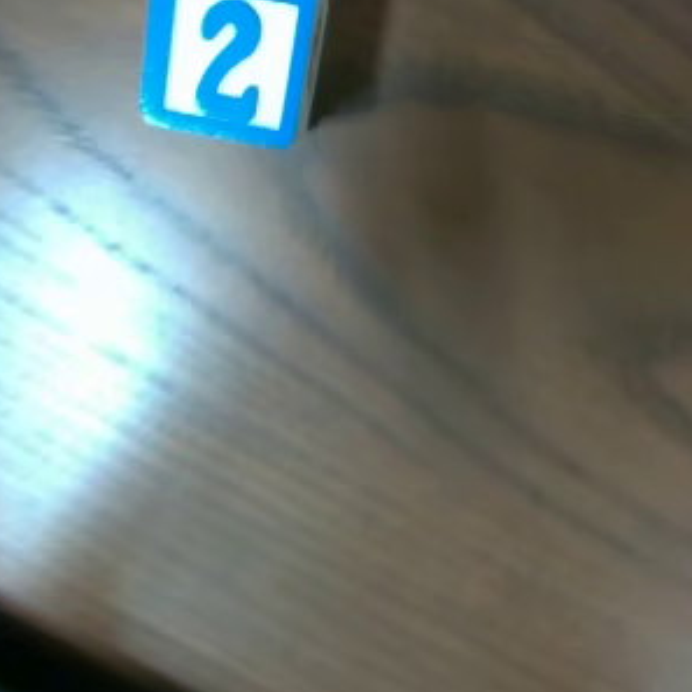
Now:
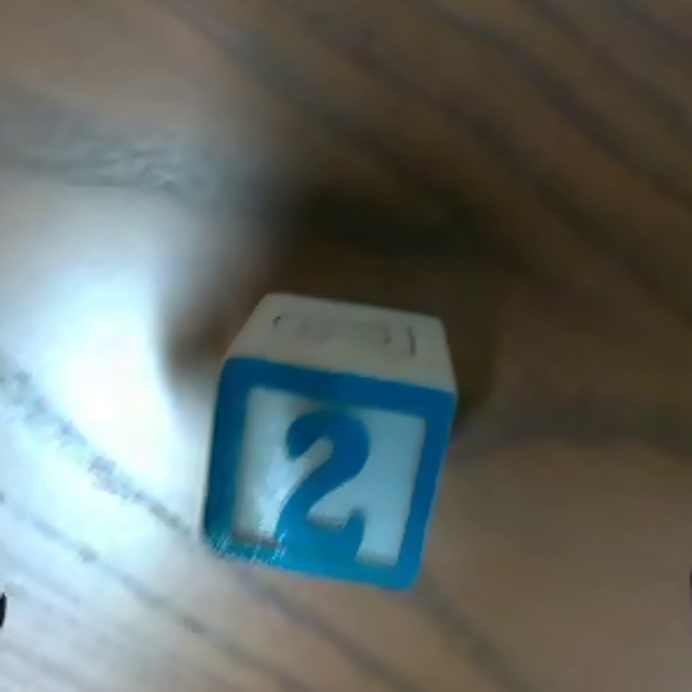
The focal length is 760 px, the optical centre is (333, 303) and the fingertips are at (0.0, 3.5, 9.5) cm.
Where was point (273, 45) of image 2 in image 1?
out of view
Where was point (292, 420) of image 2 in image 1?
[206, 10]
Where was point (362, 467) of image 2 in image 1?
[255, 49]
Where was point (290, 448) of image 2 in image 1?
[203, 34]
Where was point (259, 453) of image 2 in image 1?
[182, 39]
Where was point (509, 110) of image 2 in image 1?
out of view
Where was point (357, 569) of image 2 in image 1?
[251, 133]
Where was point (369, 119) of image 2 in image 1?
out of view
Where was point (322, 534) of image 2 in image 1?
[227, 107]
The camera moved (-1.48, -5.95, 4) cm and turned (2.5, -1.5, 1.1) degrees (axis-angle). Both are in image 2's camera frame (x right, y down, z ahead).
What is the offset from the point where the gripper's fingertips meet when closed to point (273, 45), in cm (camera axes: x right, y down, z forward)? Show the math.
Match in image 1: out of view, so can't triangulate
Depth ≈ 11.3 cm
Right of the camera = (x - centre x) * depth / focal length = (273 - 333) * 11.3 / 760 = -0.9 cm
Down from the camera = (y - centre y) * depth / focal length = (45 - 303) * 11.3 / 760 = -3.8 cm
From the fingertips = (right, down, depth) - fingertips = (-0.9, -3.8, 11.3) - (0.0, 3.5, 9.5) = (-0.9, -7.3, 1.8) cm
Between the fingers? no
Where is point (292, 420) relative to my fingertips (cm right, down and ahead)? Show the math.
Match in image 1: (206, 10)
Lens distortion: small
Corrected for the turn = (206, 10) rotated by (-2.5, 1.5, -1.1) degrees = (223, 51)
Parallax in y = 51 - 420 = -369 px
Pixels from centre = 51 - 303 = -252 px
Depth = (focal length * move down - pixels from centre * move ahead) / parallax = (760 * (-5.95) - (-252) * 4) / (-369) = (-4522 - (-1008)) / (-369) = -3514 / (-369) = 9.5 cm
Right of the camera = (x - centre x) * depth / focal length = (292 - 333) * 9.5 / 760 = -0.5 cm
Down from the camera = (y - centre y) * depth / focal length = (420 - 303) * 9.5 / 760 = 1.5 cm
From the fingertips = (right, down, depth) - fingertips = (-0.5, 1.5, 9.5) - (0.0, 3.5, 9.5) = (-0.5, -2.0, 0.0) cm
Between the fingers? no
